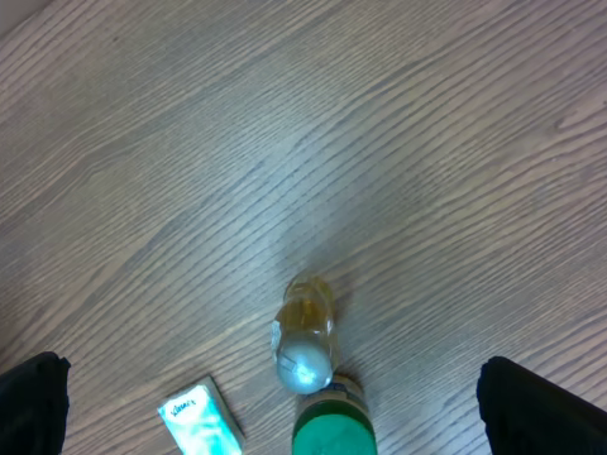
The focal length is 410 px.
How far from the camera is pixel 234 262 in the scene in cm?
39.5

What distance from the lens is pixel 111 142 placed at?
39.6 centimetres

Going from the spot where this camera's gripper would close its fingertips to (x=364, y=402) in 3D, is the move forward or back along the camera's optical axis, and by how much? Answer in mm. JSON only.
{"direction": "forward", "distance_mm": 273}

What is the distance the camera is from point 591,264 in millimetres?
383

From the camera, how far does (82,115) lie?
0.40m

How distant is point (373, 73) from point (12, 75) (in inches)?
14.24

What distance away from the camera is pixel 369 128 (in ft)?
1.27

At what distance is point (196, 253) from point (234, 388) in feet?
0.45

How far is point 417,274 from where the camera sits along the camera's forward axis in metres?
0.39

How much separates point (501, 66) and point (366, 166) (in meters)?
0.15

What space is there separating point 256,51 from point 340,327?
10.88 inches

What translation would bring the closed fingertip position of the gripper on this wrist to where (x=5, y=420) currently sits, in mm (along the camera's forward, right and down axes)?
(-25, -48, 0)

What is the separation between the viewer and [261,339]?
39.6 centimetres

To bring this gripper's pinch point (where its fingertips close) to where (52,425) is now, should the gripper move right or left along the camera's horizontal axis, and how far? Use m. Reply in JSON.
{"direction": "left", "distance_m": 0.049}

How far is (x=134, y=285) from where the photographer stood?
1.309 ft

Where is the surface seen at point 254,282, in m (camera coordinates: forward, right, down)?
(0.395, -0.047, 0.053)

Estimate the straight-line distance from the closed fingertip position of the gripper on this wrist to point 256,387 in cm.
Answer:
32.8

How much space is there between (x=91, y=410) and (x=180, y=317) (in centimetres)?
13.4

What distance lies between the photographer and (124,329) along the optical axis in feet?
1.31

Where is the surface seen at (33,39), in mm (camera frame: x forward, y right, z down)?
(396, -272, -190)

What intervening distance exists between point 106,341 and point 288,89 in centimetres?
30.8

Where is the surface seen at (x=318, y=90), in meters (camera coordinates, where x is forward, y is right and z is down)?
(0.388, 0.013, -0.130)
